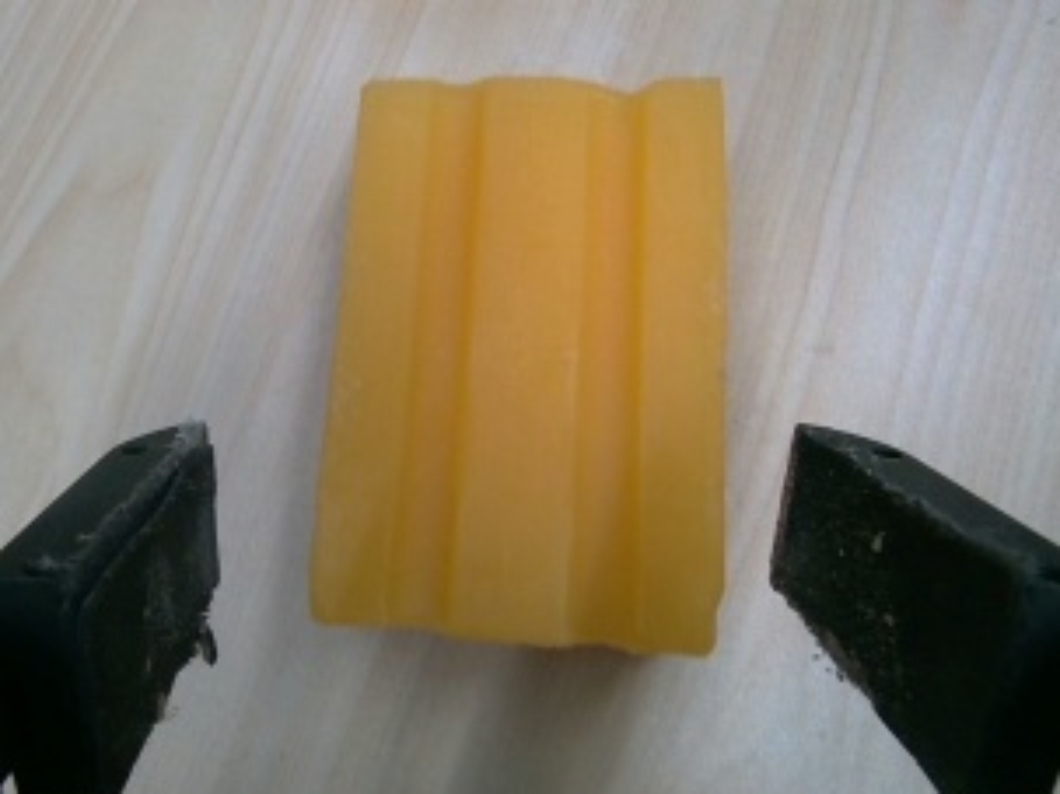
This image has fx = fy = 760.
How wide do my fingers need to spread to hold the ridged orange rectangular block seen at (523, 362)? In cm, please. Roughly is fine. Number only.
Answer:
7
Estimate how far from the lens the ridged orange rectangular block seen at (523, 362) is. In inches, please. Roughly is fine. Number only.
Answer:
5
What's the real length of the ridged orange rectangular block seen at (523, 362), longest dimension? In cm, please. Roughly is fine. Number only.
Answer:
10
